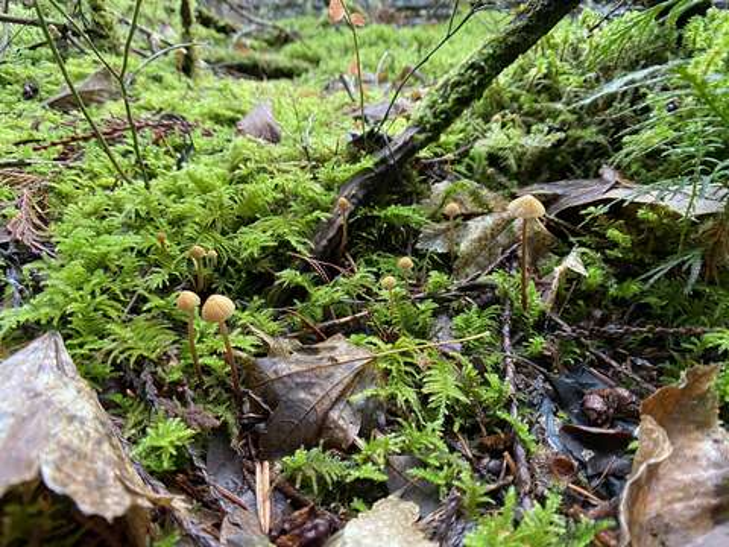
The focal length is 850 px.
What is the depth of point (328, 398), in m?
0.265
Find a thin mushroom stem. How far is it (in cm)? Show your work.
Position in the image: (524, 265)
Opposite edges: (524, 219), (524, 312)
Size in pixels = 312 - 219 = 93 px
Actual size: about 3.3 cm
Distance = focal length * actual size / size in pixels = 850 * 3.3 / 93 = 30.2 cm
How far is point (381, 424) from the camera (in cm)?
26.8
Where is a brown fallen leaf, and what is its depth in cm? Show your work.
Position in the image: (312, 395)
Opposite edges: (263, 450), (354, 345)
Size in pixels = sqrt((354 - 263)^2 + (450 - 345)^2) = 139 px
Actual size: about 4.3 cm
Distance = focal length * actual size / size in pixels = 850 * 4.3 / 139 = 26.3 cm
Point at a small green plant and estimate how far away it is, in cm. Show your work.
Position in the image: (163, 444)
Opposite edges: (145, 467), (183, 423)
Size in pixels = sqrt((183 - 145)^2 + (467 - 423)^2) = 58 px
Actual size: about 1.7 cm
Distance = focal length * actual size / size in pixels = 850 * 1.7 / 58 = 24.9 cm
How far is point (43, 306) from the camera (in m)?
0.286
